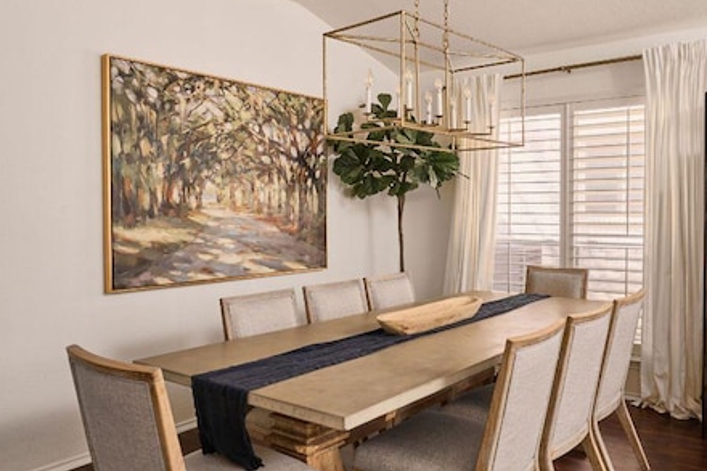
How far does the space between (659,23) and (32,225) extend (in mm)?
3877

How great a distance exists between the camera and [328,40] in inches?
185

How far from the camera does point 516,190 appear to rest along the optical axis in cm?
489

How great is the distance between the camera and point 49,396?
3.24 meters

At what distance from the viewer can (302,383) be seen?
214 centimetres

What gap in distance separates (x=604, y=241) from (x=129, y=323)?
3168mm

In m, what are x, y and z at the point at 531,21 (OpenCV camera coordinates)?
(1.22, -1.46, 4.26)

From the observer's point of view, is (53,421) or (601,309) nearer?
(601,309)

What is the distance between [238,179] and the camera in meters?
4.01

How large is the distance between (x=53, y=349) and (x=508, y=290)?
3.25 m

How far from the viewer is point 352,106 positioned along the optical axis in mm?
4962

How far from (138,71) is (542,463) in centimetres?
278

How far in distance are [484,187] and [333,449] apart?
10.1ft

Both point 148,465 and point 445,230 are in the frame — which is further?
point 445,230

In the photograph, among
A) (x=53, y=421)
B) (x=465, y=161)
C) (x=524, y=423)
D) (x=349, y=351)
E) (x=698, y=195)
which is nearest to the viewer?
(x=524, y=423)

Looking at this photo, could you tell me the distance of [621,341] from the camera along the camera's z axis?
111 inches

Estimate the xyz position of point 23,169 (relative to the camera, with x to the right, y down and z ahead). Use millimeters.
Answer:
(-1552, -312, 3103)

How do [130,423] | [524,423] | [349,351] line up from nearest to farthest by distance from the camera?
[130,423], [524,423], [349,351]

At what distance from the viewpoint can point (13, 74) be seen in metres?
3.05

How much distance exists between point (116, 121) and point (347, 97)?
1.97 m

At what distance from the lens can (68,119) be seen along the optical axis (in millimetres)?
3253

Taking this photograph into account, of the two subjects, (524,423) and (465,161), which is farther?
(465,161)

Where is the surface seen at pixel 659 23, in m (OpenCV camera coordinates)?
(2.00, -1.39, 4.02)
